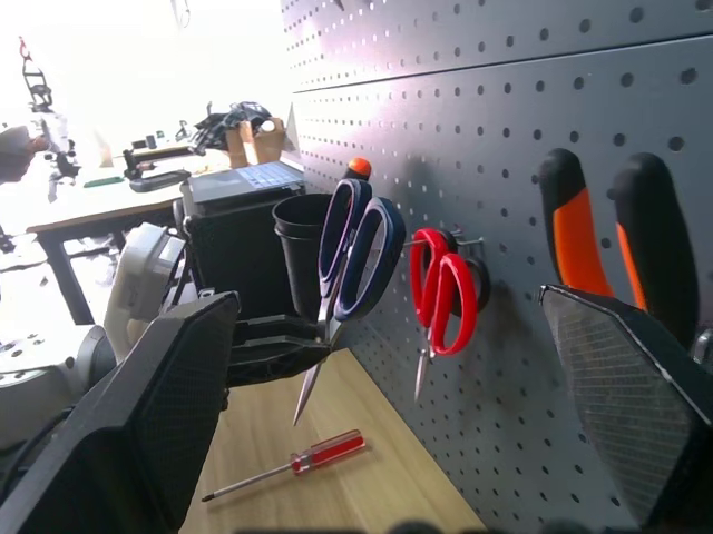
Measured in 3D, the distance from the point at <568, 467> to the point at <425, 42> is 288 mm.
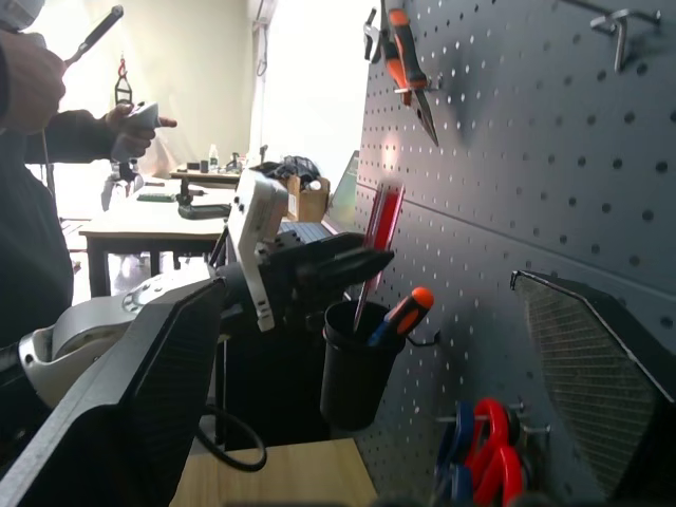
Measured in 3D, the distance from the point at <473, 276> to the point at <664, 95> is 180 mm.
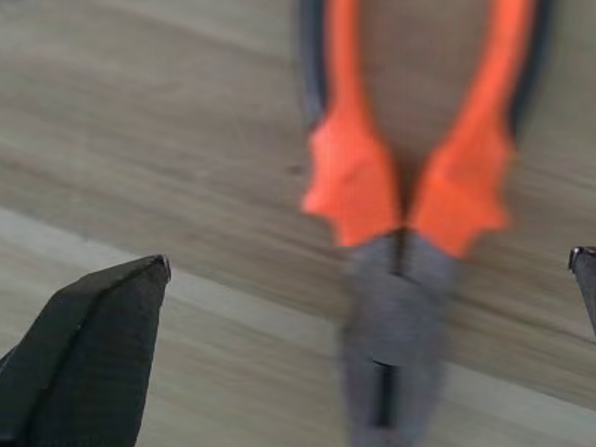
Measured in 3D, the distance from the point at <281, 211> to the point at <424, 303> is 41 mm.
